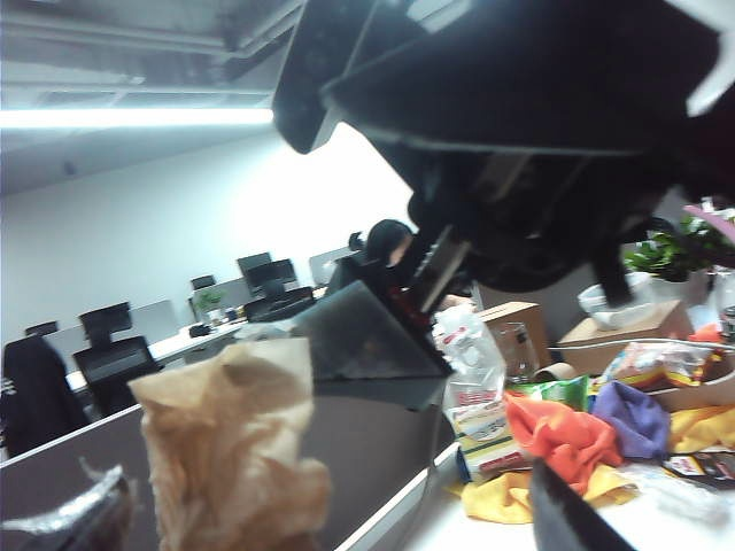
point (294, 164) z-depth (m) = 5.05
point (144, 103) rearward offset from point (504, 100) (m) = 4.73
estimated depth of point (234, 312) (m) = 3.84
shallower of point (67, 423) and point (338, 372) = point (338, 372)
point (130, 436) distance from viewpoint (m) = 0.59
